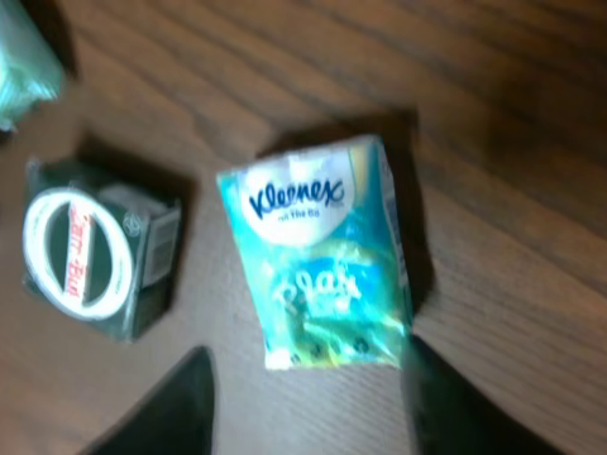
Prompt: What depth would a depth sensor at the camera report for the spot at pixel column 73, row 365 (cm)? Digits only.
Response: 22.5

Prompt: Which has the larger depth value, the spot at pixel column 476, row 291 or the spot at pixel column 27, row 415?
Response: spot at pixel column 27, row 415

Prompt: Estimate depth: the spot at pixel column 245, row 119. In cm, please. Digits only.
Response: 15.5

Prompt: How far is the spot at pixel column 27, row 415 from the spot at pixel column 42, row 181 (cm)? Digits only.
Response: 17.7

Prompt: What is the distance between the spot at pixel column 73, row 365 and the spot at pixel column 32, row 44, measured point to point (cm)? Digits only.
Response: 16.4

Prompt: The spot at pixel column 115, row 137 is how far from the spot at pixel column 245, row 119 (cm)? Digits only.
Response: 6.3

Prompt: depth of the spot at pixel column 42, row 181
In cm, please. Digits only.
Response: 16.3

Prompt: Less than 30 cm between the lens and the spot at pixel column 32, row 44? Return a boolean.
Response: True

